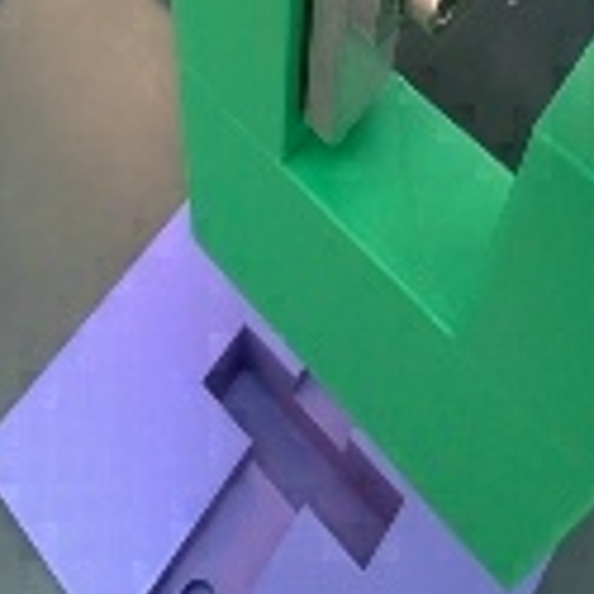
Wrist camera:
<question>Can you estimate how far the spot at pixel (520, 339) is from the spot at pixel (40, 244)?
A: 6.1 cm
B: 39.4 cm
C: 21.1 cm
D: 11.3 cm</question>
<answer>B: 39.4 cm</answer>
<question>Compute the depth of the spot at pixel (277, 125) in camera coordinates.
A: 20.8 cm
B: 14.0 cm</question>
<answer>B: 14.0 cm</answer>
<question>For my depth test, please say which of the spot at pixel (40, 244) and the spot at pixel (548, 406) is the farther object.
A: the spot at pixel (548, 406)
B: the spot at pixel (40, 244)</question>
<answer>B: the spot at pixel (40, 244)</answer>
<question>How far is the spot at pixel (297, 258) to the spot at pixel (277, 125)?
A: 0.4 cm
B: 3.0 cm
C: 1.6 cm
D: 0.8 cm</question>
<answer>B: 3.0 cm</answer>
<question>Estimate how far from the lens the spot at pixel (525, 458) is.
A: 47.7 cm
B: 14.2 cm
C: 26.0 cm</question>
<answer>B: 14.2 cm</answer>
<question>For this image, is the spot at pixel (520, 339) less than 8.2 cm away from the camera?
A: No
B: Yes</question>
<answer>A: No</answer>
